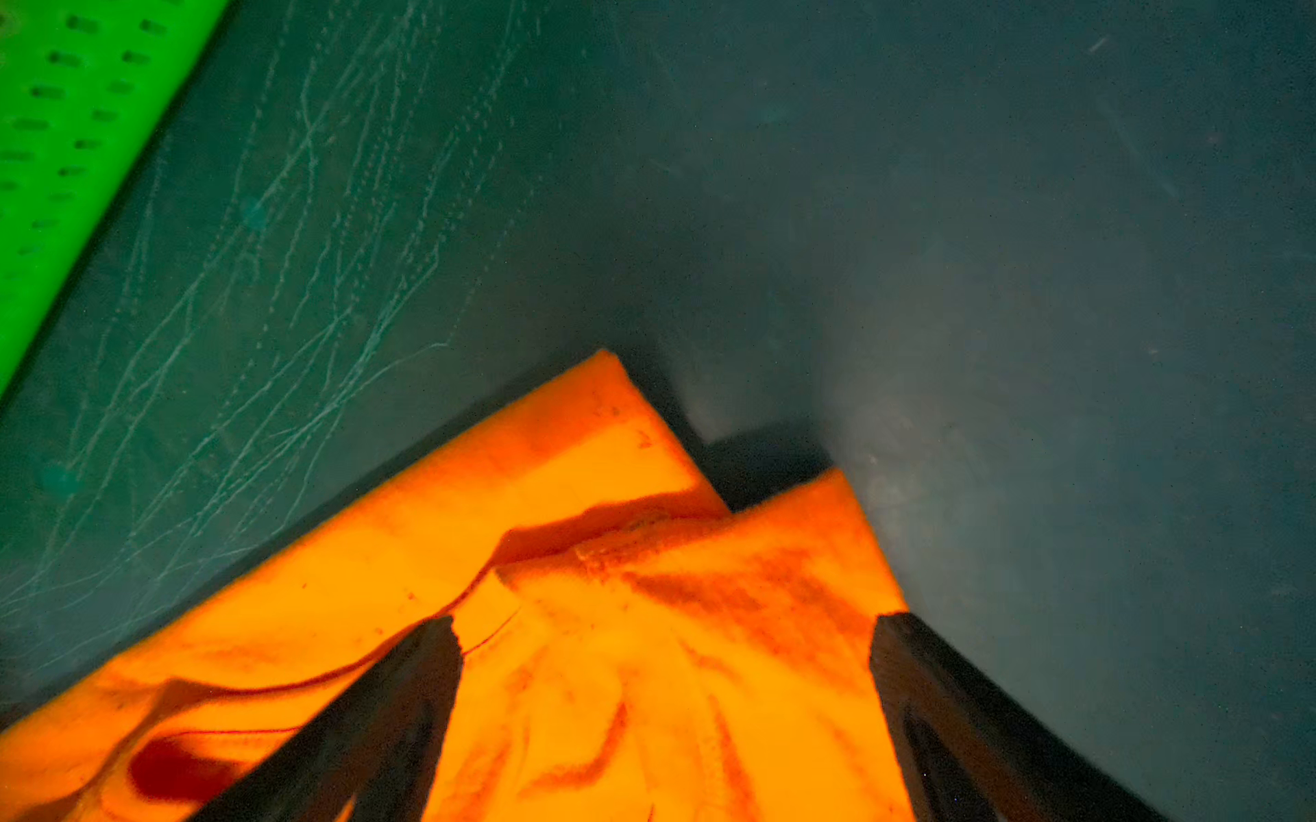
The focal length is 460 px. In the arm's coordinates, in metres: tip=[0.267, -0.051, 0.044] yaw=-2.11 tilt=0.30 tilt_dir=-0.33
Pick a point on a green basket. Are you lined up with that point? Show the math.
Green basket: pixel (116, 44)
Spot straight below the gripper: (663, 591)
Error right in the picture ≈ -0.127 m
Error up in the picture ≈ 0.123 m
Picture right, in the arm's axes = (cos(yaw), sin(yaw)) = (cos(-2.11), sin(-2.11)) = (-0.513, -0.858)
Picture up, in the arm's axes = (-sin(yaw), cos(yaw)) = (0.858, -0.513)
Move = error right × picture right + error up × picture up = -0.127 × (-0.513, -0.858) + 0.123 × (0.858, -0.513) = (0.171, 0.046) m
New position = tip + move = (0.267, -0.051) + (0.171, 0.046) = (0.438, -0.005) m
Distance to move = √(0.171² + 0.046²) = 0.177 m
Lined up (within 0.02 m)? 0.177 ≥ 0.02, so no
